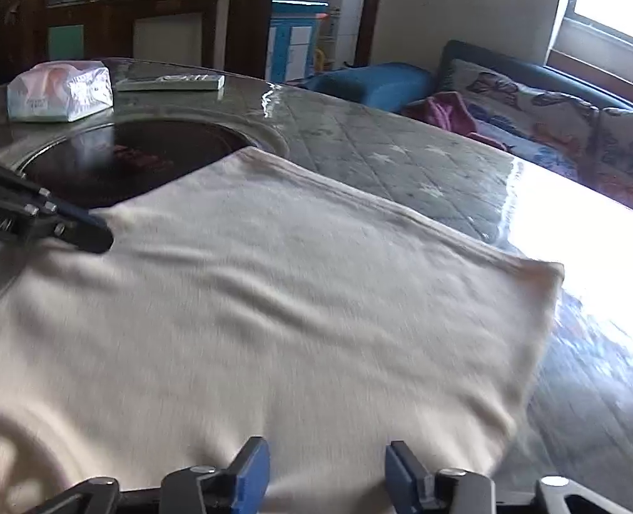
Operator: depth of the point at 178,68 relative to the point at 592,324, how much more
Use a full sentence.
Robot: How much farther the point at 178,68 is than the point at 592,324 from the camera: 49.9cm.
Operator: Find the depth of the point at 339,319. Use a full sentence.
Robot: From the viewpoint of this photo, the point at 339,319 is 23.1cm away.
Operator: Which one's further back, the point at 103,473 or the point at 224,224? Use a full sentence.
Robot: Between the point at 103,473 and the point at 224,224, the object deeper in the scene is the point at 224,224.
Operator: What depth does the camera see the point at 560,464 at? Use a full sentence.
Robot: In camera coordinates, the point at 560,464 has a depth of 17.5cm.
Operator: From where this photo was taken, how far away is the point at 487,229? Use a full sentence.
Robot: The estimated depth of the point at 487,229 from the camera is 35.5cm.
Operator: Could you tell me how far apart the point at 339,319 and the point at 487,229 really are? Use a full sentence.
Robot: A string stretched from the point at 339,319 to the point at 487,229 would measure 18.4cm.
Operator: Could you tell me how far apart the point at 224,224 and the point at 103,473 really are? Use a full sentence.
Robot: distance from the point at 224,224 to the point at 103,473 is roughly 18.4cm
